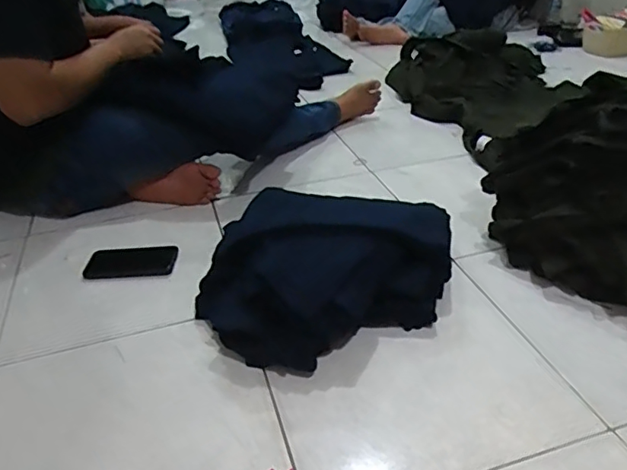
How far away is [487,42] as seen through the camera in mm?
1786

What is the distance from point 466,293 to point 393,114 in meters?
0.831

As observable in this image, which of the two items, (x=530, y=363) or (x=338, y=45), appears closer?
(x=530, y=363)

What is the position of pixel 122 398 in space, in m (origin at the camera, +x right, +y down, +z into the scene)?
(-0.270, 0.232, 0.745)

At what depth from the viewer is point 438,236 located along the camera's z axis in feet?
3.116

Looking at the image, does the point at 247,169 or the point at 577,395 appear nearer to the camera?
the point at 577,395

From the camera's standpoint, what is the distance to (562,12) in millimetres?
2358

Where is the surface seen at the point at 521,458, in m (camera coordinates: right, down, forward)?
(0.253, 0.272, 0.638)

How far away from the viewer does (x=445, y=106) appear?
5.121ft

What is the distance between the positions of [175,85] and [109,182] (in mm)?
298

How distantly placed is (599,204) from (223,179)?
2.717 ft

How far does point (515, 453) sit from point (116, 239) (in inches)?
31.22

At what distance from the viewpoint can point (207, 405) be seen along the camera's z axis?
0.727 metres

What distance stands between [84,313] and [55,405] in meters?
0.191

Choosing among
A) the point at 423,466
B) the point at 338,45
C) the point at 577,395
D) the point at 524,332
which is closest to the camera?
the point at 423,466

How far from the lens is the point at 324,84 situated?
1.841 meters

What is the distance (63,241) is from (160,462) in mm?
581

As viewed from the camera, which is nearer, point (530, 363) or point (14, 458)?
point (14, 458)

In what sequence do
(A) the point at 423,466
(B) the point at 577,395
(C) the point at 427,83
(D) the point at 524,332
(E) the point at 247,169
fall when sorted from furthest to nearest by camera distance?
(C) the point at 427,83
(E) the point at 247,169
(D) the point at 524,332
(B) the point at 577,395
(A) the point at 423,466

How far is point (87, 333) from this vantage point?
853 millimetres

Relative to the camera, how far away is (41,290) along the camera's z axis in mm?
930

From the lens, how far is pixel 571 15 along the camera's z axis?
7.689 ft

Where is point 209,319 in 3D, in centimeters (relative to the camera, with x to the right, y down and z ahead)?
(-16.7, 13.6, 84.7)
